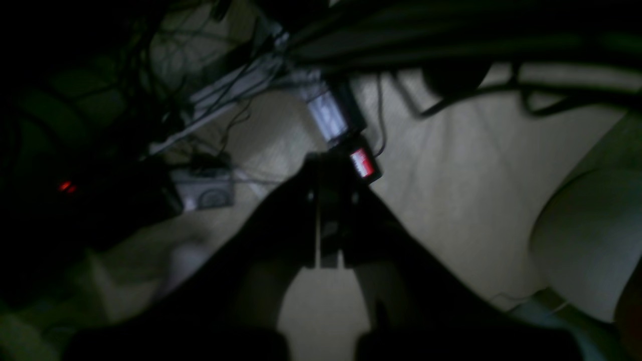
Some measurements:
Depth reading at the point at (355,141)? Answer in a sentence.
The depth of the point at (355,141) is 582 millimetres.
